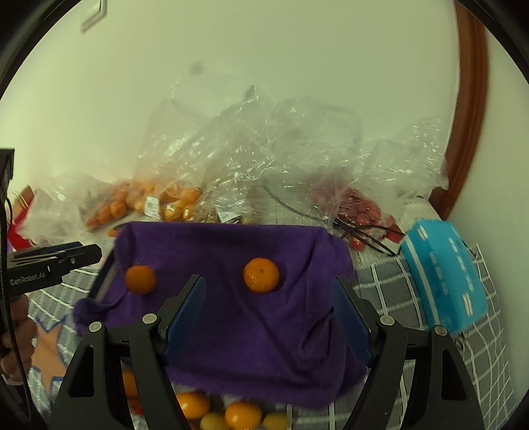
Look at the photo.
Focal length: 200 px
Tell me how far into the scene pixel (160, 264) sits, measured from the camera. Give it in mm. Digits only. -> 272
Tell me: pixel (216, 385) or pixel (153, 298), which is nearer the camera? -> pixel (216, 385)
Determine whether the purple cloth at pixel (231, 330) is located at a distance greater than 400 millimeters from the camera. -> Nope
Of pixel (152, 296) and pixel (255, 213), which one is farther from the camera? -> pixel (255, 213)
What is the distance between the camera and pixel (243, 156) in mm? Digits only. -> 264
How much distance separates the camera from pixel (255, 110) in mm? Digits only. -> 291
